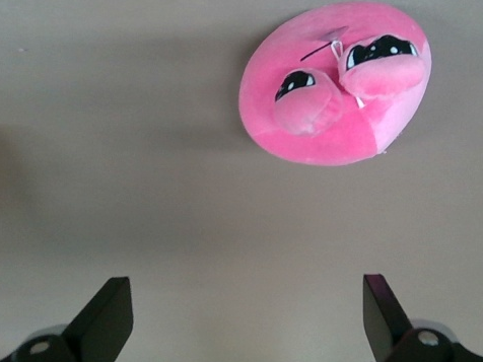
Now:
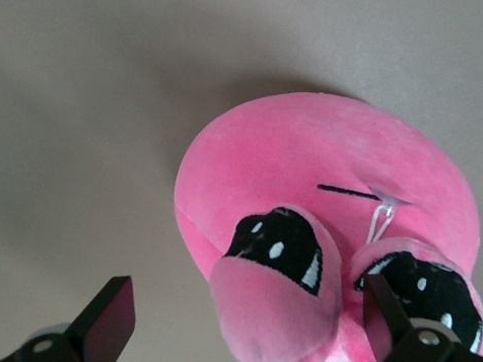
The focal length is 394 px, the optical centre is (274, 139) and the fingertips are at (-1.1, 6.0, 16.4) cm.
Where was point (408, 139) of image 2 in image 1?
[333, 9]
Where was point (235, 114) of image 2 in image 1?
[247, 69]
